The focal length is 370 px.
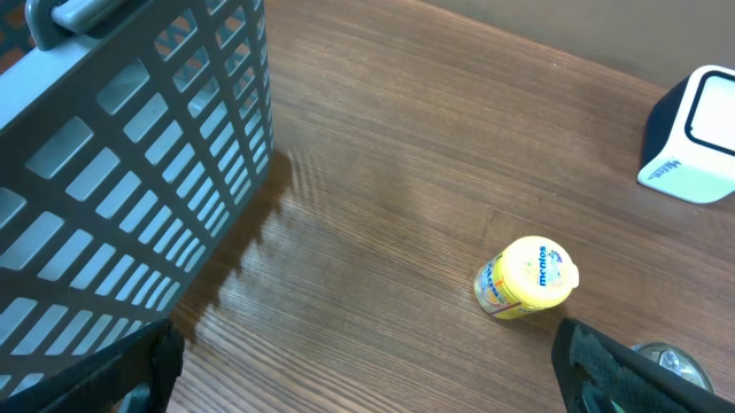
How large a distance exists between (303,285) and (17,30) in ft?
1.129

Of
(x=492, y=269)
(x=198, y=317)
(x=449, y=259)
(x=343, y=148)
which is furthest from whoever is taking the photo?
(x=343, y=148)

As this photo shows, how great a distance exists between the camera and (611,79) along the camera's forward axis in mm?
506

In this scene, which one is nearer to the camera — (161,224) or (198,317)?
(161,224)

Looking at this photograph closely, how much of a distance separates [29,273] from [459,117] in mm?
424

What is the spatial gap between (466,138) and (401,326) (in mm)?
237

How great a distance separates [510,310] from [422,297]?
0.084 m

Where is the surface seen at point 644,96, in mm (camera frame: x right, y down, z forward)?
(373, -149, 496)

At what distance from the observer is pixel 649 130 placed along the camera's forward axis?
44.8 cm

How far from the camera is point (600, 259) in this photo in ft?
1.297

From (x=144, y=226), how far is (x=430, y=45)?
17.09 inches

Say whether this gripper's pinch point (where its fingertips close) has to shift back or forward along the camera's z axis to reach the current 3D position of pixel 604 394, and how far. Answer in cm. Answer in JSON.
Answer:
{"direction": "back", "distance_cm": 1.9}

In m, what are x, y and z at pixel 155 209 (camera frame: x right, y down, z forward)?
(-0.129, 0.001, 0.225)

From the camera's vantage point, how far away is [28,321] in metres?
0.172

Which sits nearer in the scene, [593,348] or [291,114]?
[593,348]

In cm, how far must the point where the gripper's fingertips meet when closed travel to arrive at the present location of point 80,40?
13.1

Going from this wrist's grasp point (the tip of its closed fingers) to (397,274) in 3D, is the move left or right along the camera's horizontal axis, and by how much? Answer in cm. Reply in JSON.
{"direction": "right", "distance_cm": 3.1}

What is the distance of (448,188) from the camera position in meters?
0.421

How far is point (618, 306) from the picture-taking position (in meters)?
0.375

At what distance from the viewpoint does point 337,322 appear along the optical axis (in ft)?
1.158

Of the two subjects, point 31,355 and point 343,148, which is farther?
point 343,148

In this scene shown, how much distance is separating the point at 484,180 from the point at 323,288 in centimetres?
21.8

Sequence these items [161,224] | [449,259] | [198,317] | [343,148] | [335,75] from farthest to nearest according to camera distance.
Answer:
1. [335,75]
2. [343,148]
3. [449,259]
4. [198,317]
5. [161,224]

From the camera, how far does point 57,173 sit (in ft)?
0.495

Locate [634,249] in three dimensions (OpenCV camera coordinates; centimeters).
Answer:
(29.1, 4.6, 40.3)

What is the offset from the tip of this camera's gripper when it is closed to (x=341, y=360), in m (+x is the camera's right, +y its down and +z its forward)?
(-0.023, 0.106, 0.244)

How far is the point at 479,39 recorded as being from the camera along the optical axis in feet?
1.717
